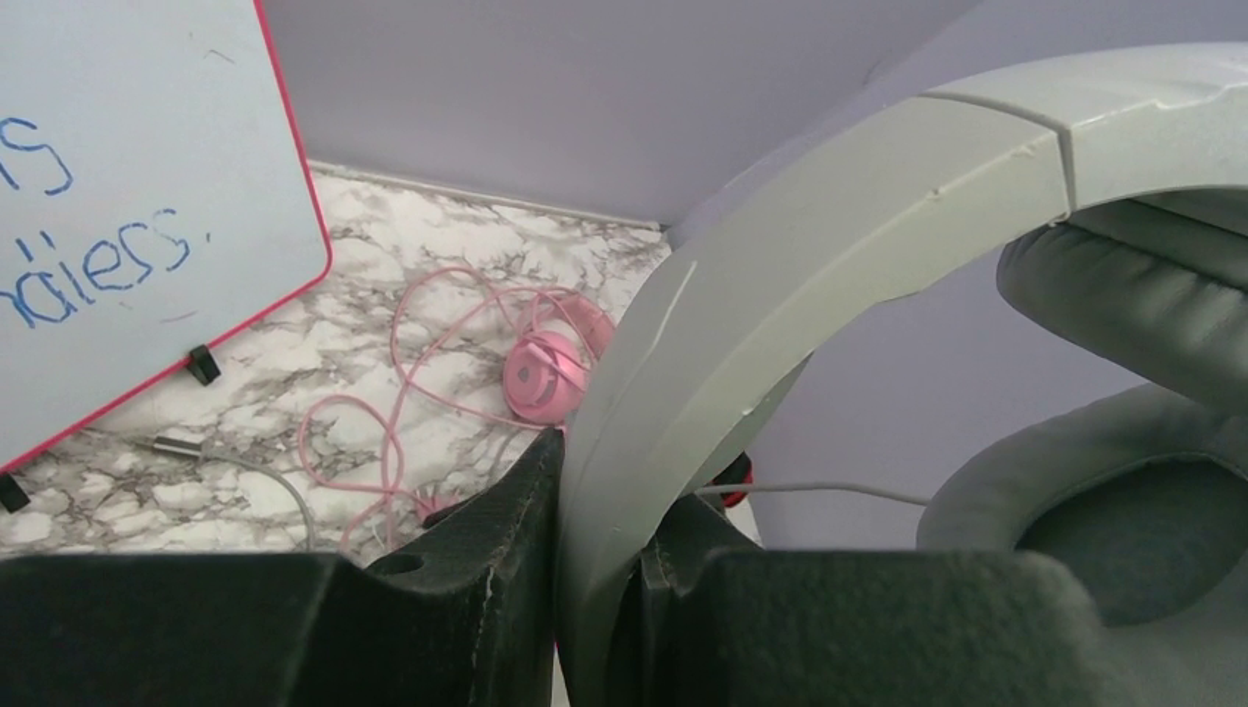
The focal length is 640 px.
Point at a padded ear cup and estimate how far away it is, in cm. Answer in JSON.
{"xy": [1125, 279], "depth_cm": 9.6}
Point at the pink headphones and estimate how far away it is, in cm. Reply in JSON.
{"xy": [548, 367], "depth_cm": 69.7}
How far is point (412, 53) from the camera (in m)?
0.609
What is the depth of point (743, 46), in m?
0.730
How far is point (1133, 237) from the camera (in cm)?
9.3
